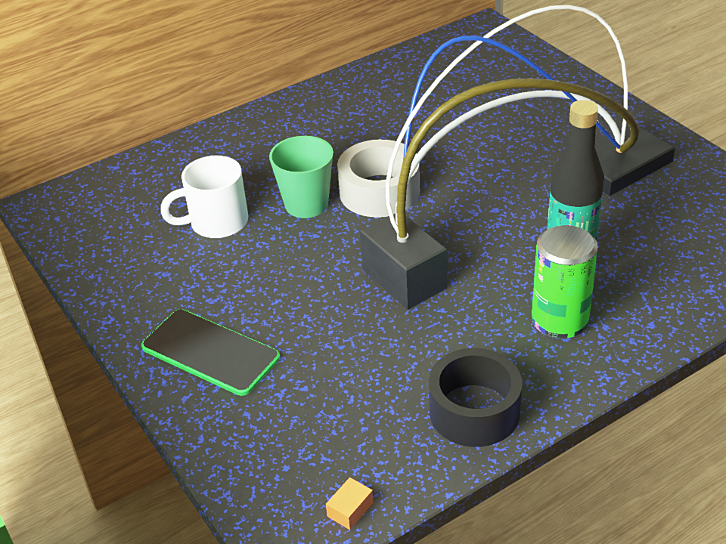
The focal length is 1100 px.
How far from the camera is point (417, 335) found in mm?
1283

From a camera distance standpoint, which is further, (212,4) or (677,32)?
(677,32)

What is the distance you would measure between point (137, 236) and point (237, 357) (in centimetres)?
28.0

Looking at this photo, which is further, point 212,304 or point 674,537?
point 674,537

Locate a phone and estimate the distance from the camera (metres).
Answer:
[211, 351], 1.269 metres

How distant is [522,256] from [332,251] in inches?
9.47

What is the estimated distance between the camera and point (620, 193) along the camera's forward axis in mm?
1461

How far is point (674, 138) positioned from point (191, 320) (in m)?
0.727

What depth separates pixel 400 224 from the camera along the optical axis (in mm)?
1293

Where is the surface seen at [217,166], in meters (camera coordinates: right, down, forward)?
(-0.192, -0.139, 1.449)

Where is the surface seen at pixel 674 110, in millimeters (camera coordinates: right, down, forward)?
(805, -417, 2834)

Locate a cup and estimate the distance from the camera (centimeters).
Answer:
(303, 186), 141.0 centimeters

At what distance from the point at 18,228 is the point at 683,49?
2.155 metres

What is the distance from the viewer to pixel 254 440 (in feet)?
3.867

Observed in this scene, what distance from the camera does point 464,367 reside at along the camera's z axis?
1.200 metres

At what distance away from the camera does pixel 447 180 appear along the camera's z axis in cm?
150.0

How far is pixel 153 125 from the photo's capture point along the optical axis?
5.246 ft

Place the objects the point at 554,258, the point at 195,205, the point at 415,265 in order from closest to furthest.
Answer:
the point at 554,258
the point at 415,265
the point at 195,205

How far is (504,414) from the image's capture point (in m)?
1.133
